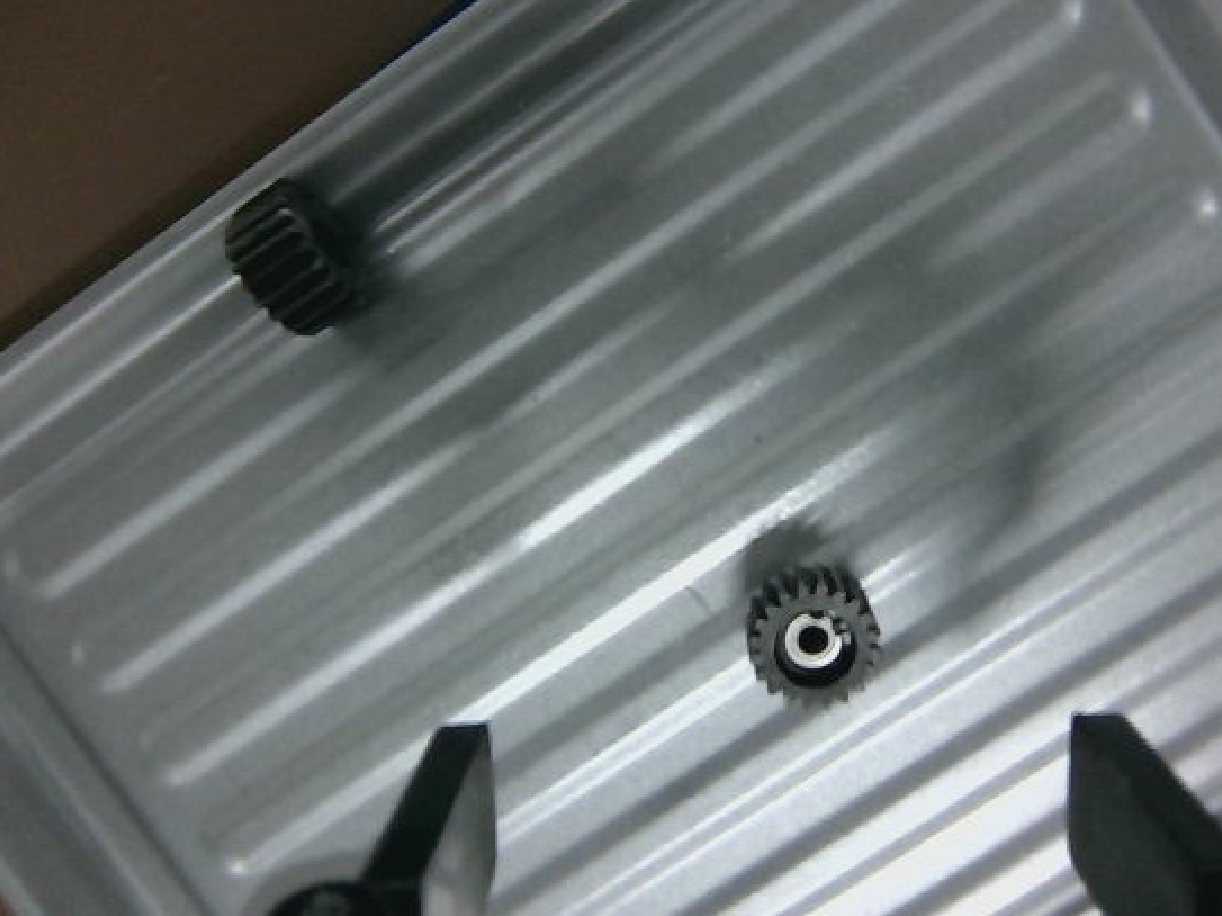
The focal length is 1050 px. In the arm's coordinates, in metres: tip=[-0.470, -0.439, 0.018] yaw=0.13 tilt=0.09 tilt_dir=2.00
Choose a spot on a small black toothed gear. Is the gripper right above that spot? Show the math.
Small black toothed gear: at (815, 651)
Where the gripper would land: (769, 706)
Error right in the image ≈ 0.008 m
Error up in the image ≈ 0.012 m
Image right, in the arm's axes = (cos(yaw), sin(yaw)) = (cos(0.13), sin(0.13)) = (0.992, 0.130)
Image up, in the arm's axes = (-sin(yaw), cos(yaw)) = (-0.130, 0.992)
Move = error right · image right + error up · image up = 0.008 · (0.992, 0.130) + 0.012 · (-0.130, 0.992) = (0.006, 0.013) m
New position = tip + move = (-0.470, -0.439) + (0.006, 0.013) = (-0.464, -0.426) m
Length of the move = √(0.006² + 0.013²) = 0.014 m
Lined up (within 0.02 m)? 0.014 < 0.02, so yes
